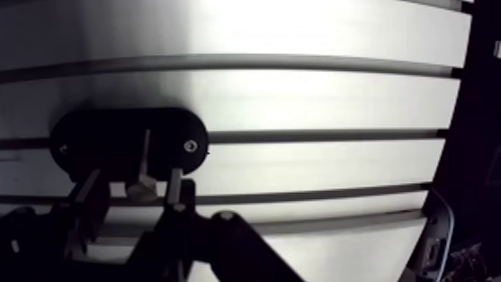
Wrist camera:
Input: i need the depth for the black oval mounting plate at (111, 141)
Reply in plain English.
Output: That's 20.4 cm.
